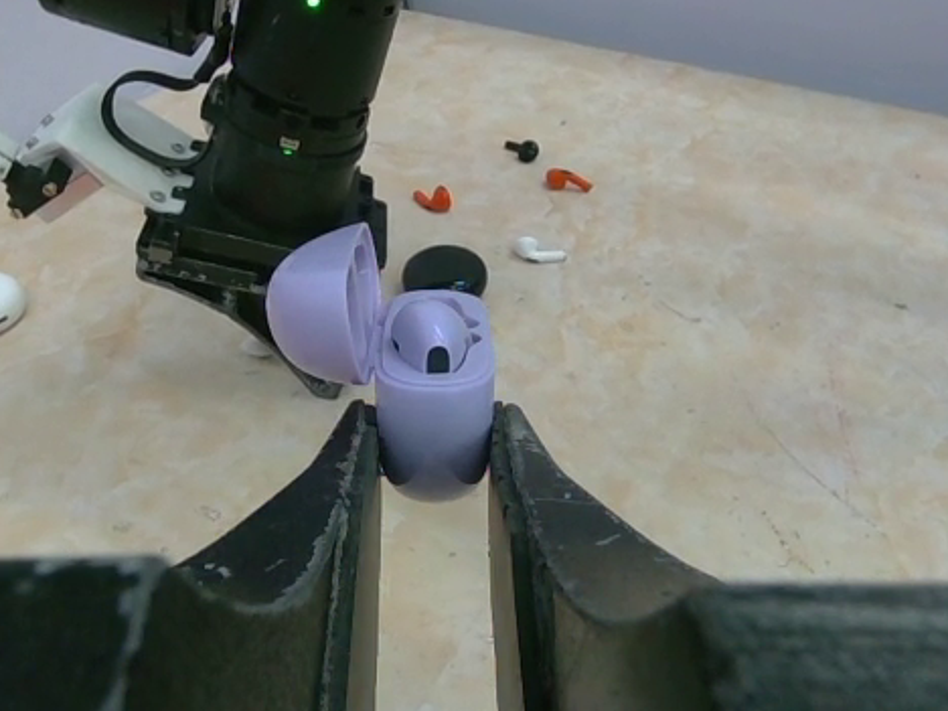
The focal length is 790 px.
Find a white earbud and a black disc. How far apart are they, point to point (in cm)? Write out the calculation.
White earbud: pixel (527, 246), depth ~ 49.0 cm
Black disc: pixel (436, 270), depth ~ 45.6 cm
Difference in the image plane ~ 5.9 cm
Depth difference = 49.0 - 45.6 = 3.4 cm
Straight-line distance = sqrt(difference in the image plane**2 + depth difference**2) = sqrt(5.9**2 + 3.4**2) = 6.8 cm
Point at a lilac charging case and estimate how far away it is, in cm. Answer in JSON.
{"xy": [422, 347], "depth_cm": 12.8}
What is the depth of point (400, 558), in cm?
32.8
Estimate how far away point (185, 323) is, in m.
0.454
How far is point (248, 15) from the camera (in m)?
0.273
